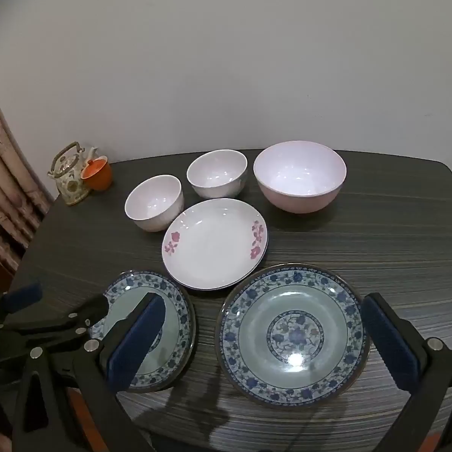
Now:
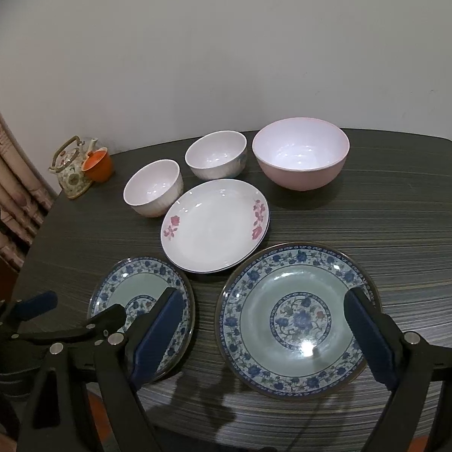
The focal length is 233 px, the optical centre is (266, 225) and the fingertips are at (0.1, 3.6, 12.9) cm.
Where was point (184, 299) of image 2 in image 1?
[185, 314]
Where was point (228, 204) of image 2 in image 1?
[227, 223]
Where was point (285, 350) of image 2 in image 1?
[280, 364]
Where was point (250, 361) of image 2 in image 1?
[248, 373]
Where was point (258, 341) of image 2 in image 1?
[255, 355]
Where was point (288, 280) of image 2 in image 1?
[284, 299]
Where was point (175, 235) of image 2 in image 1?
[175, 251]
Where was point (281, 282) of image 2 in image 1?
[278, 301]
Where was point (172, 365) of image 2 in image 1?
[173, 377]
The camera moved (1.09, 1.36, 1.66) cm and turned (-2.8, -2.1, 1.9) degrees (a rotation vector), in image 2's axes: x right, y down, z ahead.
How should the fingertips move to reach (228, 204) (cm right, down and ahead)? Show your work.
In image 1: (227, 223)
Lens distortion: small
Without the rotation = (227, 223) rotated by (2.8, 2.1, -1.9) degrees = (235, 213)
Disparity in y = 213 − 204 = 9 px, too small to triangulate
Estimated depth ≈ 37.0 cm
Right of the camera ≈ -6.2 cm
Down from the camera ≈ -3.3 cm
Offset = (right, down, depth) − fingertips = (-6.2, -3.3, 37.0) − (0.1, 3.6, 12.9) = (-6.3, -6.9, 24.1) cm
Between the fingers? no
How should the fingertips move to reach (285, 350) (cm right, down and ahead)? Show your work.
In image 1: (280, 364)
Lens distortion: too large to triangulate
Estimated depth ≈ 23.4 cm
Right of the camera ≈ 2.0 cm
Down from the camera ≈ 14.1 cm
Offset = (right, down, depth) − fingertips = (2.0, 14.1, 23.4) − (0.1, 3.6, 12.9) = (1.9, 10.5, 10.5) cm
Between the fingers? no
